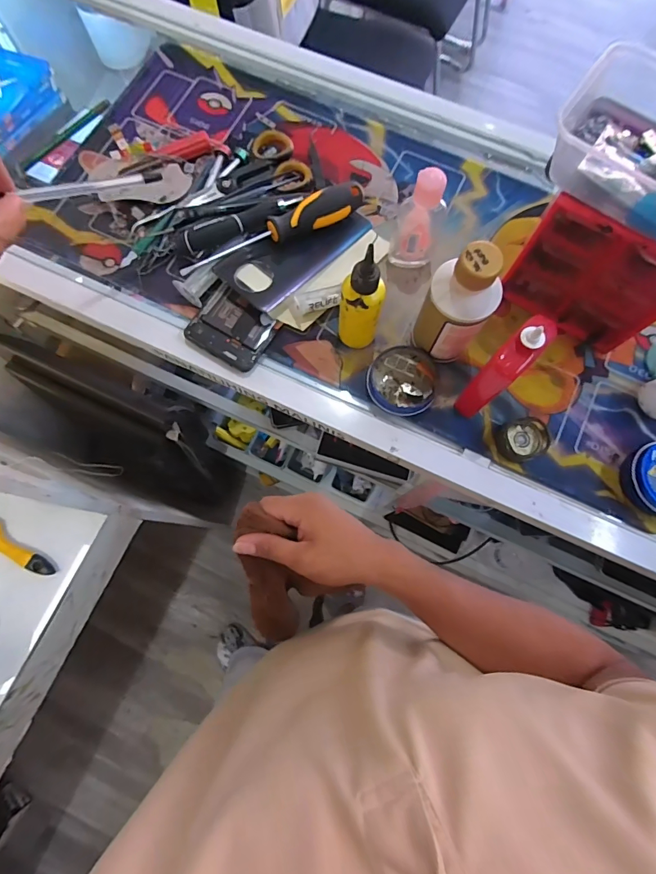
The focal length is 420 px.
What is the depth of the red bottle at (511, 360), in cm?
33.9
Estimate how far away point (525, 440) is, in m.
0.37
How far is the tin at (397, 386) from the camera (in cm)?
39.5
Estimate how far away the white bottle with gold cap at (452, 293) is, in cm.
35.0
